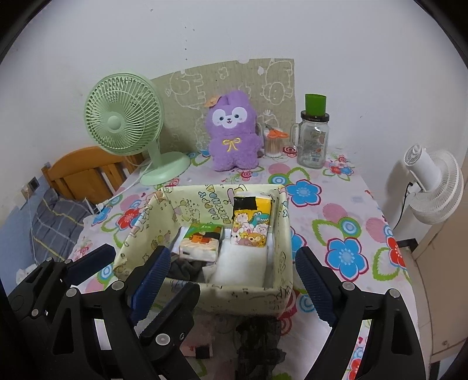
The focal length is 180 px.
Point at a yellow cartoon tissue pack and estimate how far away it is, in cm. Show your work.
Pixel: (251, 222)
Edge pixels: (233, 219), (269, 223)
Size in the image = sqrt((269 - 233)^2 + (223 - 219)^2) = 36 px
True size: about 4.9 cm
Depth = focal length * true size / size in the image = 180 * 4.9 / 36 = 24.5 cm
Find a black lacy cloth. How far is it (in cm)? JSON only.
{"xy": [257, 342], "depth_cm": 14.7}
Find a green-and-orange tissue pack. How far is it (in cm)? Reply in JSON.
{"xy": [202, 244], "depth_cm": 23.4}
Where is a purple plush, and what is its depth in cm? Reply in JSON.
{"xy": [234, 131], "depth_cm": 42.2}
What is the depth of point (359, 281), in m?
0.20
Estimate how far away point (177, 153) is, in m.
0.56
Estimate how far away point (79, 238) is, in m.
0.44
